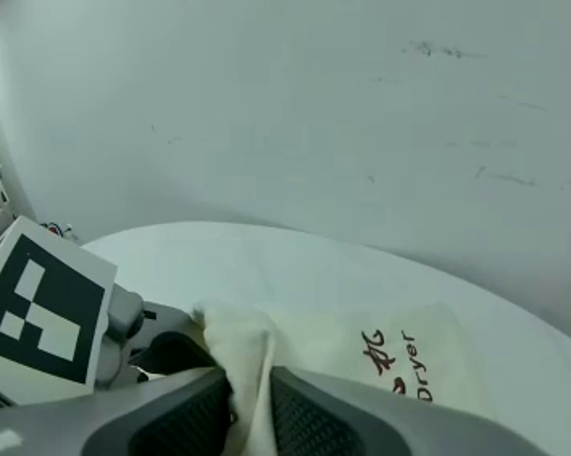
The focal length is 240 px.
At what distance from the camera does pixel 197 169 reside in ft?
1.715

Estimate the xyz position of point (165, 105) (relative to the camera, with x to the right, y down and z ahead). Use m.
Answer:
(-0.258, -0.278, 0.476)

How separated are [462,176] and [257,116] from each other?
33.3 centimetres

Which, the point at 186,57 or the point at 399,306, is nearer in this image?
the point at 399,306

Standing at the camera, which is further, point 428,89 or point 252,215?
point 252,215

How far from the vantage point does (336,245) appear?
0.430 meters

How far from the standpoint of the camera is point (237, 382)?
9.2cm

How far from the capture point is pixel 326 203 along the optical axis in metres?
0.427

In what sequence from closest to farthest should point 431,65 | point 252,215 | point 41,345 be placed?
point 41,345 < point 431,65 < point 252,215

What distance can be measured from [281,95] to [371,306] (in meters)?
0.344

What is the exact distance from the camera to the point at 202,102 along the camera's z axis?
1.432ft

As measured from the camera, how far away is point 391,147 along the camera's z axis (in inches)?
13.41

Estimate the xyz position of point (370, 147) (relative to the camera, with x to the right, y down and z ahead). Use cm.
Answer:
(12.7, -12.0, 35.4)

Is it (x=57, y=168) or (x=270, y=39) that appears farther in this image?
(x=57, y=168)

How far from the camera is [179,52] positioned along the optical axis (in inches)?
15.77

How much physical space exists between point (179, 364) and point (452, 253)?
1.346 feet

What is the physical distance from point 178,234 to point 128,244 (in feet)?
0.382

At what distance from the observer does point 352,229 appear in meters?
0.425

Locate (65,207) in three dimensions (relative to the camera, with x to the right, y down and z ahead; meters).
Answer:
(-1.279, -0.152, 1.102)

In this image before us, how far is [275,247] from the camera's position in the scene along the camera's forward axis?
0.431 meters

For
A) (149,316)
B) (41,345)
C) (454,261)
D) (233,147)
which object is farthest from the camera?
(233,147)

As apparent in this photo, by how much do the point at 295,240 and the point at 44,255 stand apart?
0.392 meters

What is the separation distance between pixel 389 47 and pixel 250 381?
1.279 ft
